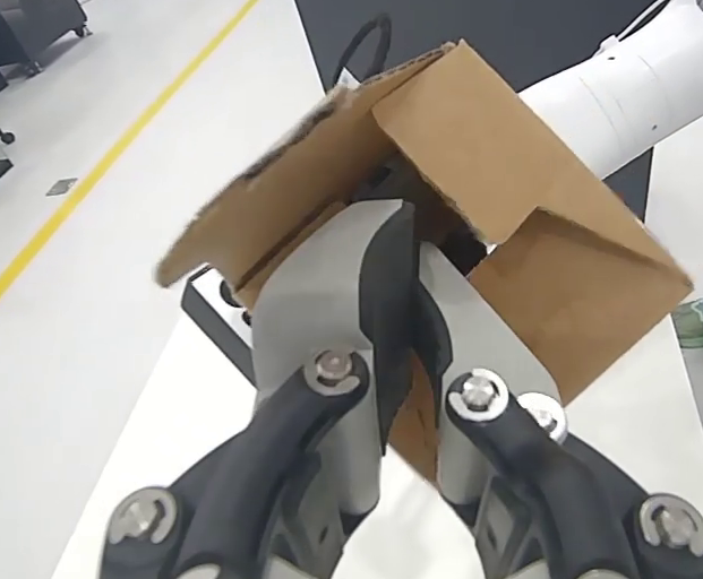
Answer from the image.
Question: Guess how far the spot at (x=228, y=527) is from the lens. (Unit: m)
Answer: ~0.07 metres.

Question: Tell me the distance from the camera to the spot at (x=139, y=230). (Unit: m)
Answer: ~2.16 metres.

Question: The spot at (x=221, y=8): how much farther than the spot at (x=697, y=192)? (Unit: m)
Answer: ~2.48 metres.

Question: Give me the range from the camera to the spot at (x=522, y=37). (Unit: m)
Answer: ~1.03 metres.

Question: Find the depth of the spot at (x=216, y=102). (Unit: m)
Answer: ~2.85 metres.

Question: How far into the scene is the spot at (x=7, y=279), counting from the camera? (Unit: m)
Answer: ~2.16 metres.

